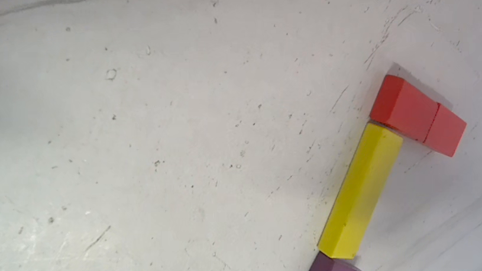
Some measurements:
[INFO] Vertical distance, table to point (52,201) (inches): 0.0
